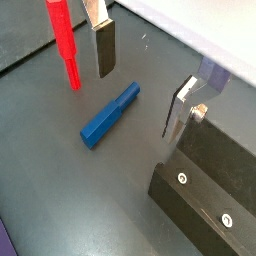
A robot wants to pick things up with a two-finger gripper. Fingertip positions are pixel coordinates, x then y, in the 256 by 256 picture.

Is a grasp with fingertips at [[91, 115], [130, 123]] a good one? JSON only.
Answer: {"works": true}

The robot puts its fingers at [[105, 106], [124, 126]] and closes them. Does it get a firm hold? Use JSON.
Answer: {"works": true}

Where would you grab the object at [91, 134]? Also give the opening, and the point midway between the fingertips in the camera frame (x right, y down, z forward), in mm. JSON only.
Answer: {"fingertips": [[105, 100], [124, 134]], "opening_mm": 53, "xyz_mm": [-15, -13, 218]}

